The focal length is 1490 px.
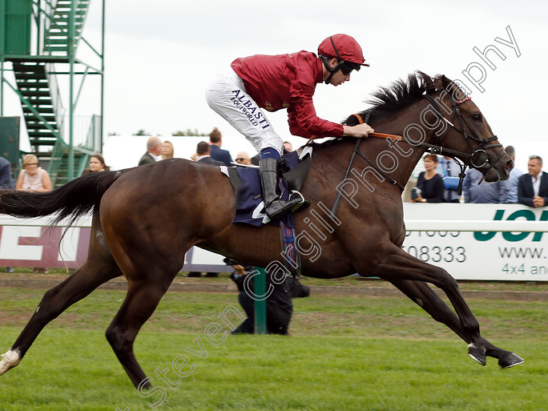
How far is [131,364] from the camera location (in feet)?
28.4

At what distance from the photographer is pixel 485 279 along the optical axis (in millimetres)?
16310

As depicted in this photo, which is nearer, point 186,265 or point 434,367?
point 434,367

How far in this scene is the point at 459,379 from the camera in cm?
896

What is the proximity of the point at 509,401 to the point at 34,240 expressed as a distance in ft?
32.0

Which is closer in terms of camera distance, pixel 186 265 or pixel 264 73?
pixel 264 73

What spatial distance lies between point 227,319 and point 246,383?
14.9ft

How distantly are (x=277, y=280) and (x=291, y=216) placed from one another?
2287mm

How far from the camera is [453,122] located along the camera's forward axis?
9.33 m

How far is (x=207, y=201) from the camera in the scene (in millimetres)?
8840

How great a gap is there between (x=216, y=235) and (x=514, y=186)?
996cm

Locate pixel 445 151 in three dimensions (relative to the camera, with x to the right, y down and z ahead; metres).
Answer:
(1.07, -0.34, 9.39)

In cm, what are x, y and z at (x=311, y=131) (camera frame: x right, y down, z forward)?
(22, -44, 884)

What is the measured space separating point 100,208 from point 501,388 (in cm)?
261

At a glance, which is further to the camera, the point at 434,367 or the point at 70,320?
the point at 70,320

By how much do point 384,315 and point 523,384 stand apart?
16.8 feet

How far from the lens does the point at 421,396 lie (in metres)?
8.28

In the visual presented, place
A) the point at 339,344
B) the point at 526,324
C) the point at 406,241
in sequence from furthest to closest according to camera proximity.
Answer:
the point at 406,241
the point at 526,324
the point at 339,344

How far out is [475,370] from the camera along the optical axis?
9484mm

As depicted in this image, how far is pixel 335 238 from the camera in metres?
8.85

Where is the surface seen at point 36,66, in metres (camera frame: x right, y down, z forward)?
(-5.01, -2.92, 31.43)

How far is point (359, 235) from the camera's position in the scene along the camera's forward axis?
8.68m

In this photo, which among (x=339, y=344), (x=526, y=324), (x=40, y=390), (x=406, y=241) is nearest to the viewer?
(x=40, y=390)
